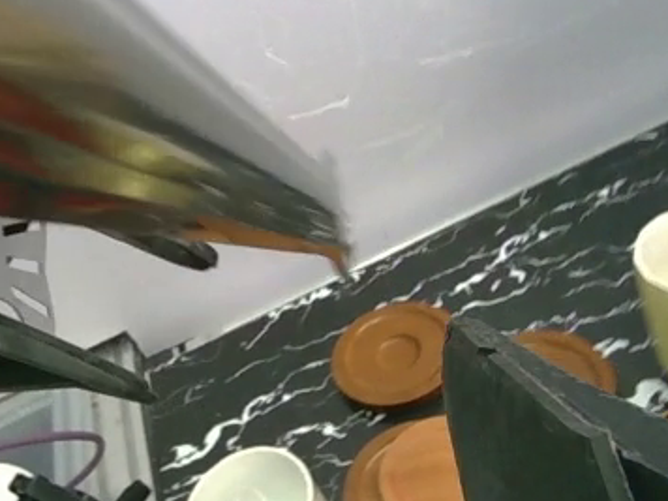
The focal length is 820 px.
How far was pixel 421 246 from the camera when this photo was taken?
0.774 metres

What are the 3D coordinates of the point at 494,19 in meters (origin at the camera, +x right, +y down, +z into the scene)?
(0.141, -0.206, 0.740)

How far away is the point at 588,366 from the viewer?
23.72 inches

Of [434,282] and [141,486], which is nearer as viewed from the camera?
[141,486]

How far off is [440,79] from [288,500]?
41.3cm

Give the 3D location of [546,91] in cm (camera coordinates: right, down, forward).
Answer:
(20.1, -15.3, 80.0)

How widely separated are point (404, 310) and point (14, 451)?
0.392 m

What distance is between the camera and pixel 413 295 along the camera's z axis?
72.9cm

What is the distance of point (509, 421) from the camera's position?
0.376 ft

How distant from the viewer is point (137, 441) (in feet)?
2.302

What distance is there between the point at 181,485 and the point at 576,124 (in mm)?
513

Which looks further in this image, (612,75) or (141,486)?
(612,75)

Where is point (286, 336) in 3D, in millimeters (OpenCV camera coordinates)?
(-45, 78, 744)

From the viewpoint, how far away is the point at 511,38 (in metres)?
0.756

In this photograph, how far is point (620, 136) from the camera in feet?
2.667

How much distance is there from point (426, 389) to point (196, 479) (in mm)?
199

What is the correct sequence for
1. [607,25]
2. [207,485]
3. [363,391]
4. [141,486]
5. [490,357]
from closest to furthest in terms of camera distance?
[490,357] → [207,485] → [141,486] → [363,391] → [607,25]

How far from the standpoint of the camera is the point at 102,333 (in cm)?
79.8

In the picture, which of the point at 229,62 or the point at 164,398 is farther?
the point at 164,398

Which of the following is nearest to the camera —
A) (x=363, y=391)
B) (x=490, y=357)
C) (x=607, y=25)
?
(x=490, y=357)

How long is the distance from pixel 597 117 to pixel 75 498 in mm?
612

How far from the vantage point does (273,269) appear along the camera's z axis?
31.35 inches

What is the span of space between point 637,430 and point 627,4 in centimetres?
76.0
